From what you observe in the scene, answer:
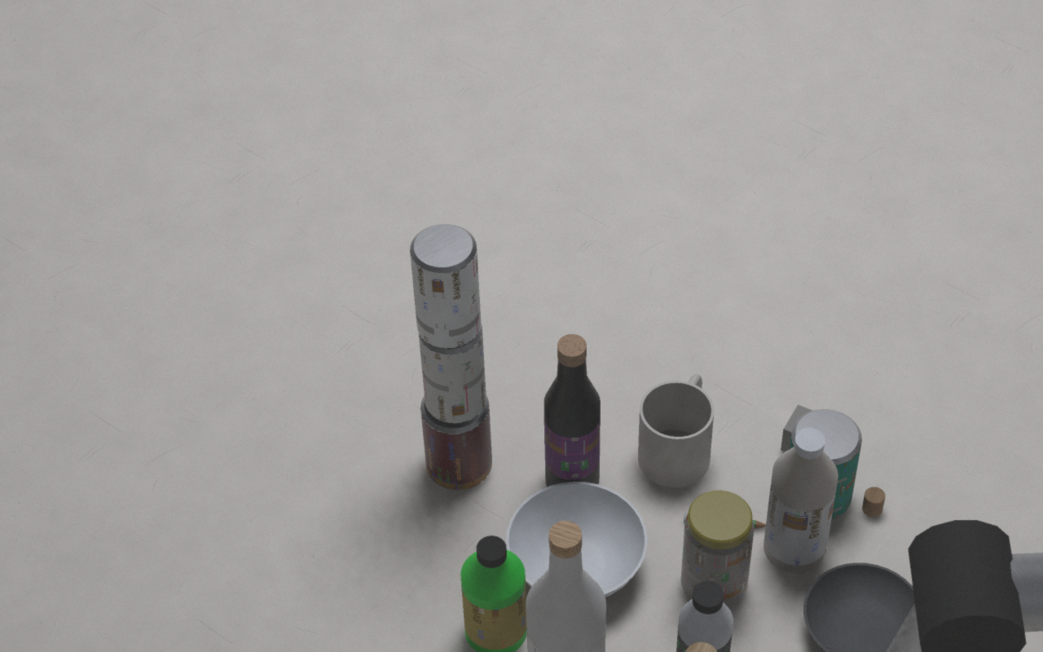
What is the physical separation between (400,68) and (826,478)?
93.3 centimetres

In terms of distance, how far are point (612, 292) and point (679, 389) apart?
0.769 ft

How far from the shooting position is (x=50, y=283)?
7.997 ft

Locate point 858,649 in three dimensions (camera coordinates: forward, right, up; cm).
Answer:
(207.5, 34.7, -33.4)

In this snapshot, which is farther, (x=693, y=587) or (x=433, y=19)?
(x=433, y=19)

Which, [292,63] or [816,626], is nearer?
[816,626]

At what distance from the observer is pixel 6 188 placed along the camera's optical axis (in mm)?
2544

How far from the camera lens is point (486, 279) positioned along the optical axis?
2.427 meters

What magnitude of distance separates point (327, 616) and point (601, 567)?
11.64 inches

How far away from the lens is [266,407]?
2.305m

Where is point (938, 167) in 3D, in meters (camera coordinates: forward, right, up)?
(2.533, 0.525, 0.199)

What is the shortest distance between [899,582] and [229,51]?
1178 mm

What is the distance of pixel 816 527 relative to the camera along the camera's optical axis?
208.4 cm

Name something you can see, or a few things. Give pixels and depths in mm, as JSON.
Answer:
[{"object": "bowl", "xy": [857, 607], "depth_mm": 2109}]

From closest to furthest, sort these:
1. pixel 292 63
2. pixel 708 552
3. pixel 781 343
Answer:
pixel 708 552, pixel 781 343, pixel 292 63

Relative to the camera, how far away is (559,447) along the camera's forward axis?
2.142 m

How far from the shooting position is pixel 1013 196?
8.193ft

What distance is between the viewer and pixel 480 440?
216.9 cm
